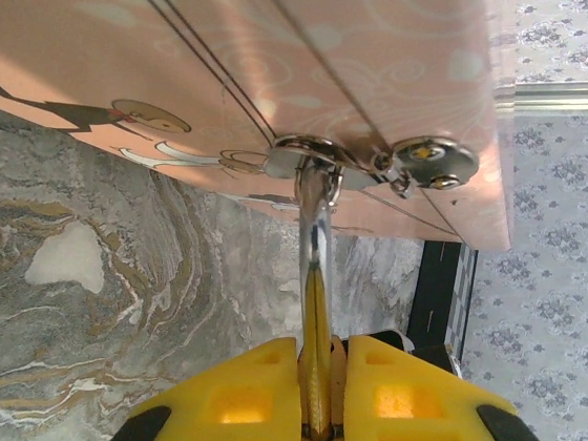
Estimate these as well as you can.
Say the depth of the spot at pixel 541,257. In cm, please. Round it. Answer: roughly 64 cm
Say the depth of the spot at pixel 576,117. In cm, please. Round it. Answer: roughly 67 cm
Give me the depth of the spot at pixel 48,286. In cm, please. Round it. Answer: roughly 11 cm
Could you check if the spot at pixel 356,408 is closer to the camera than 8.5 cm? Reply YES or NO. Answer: YES
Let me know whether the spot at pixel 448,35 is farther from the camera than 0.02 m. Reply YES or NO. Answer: YES
